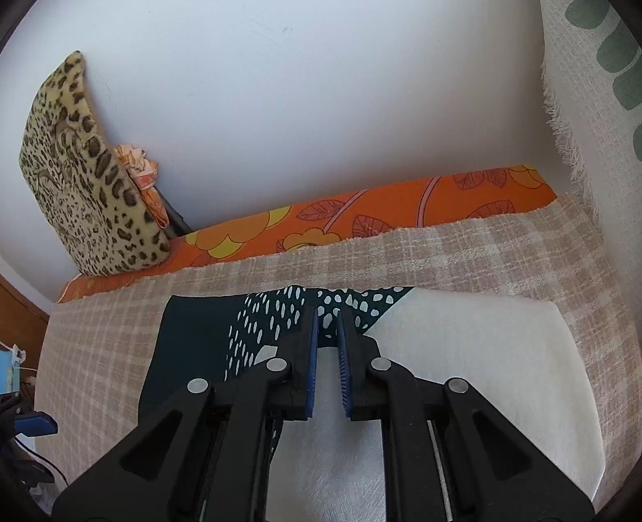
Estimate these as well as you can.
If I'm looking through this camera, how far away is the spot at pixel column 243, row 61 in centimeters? 19.5 cm
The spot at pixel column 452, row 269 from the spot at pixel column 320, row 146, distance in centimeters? 20.1 cm
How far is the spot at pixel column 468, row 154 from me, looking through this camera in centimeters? 26.0 cm
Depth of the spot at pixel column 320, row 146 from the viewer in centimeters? 27.9 cm
